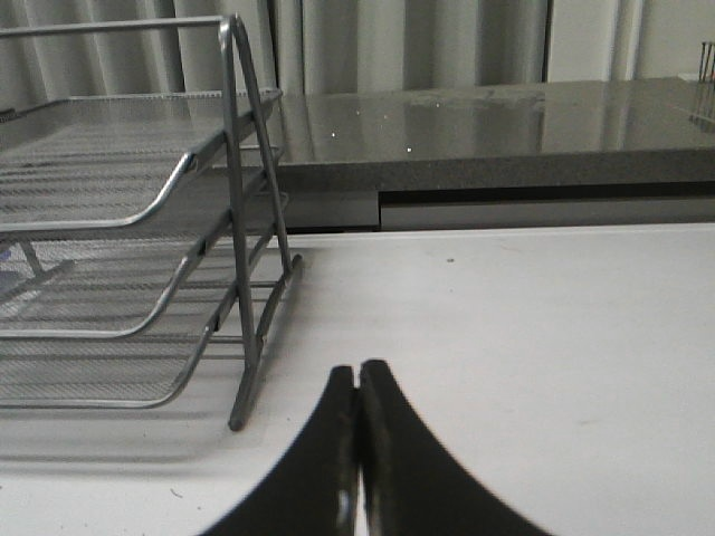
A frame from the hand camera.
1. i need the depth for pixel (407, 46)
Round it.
125 cm
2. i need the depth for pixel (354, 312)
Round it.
53 cm
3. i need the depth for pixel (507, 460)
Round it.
35 cm
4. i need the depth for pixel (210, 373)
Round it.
45 cm
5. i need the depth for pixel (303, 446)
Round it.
8 cm
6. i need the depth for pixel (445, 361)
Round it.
45 cm
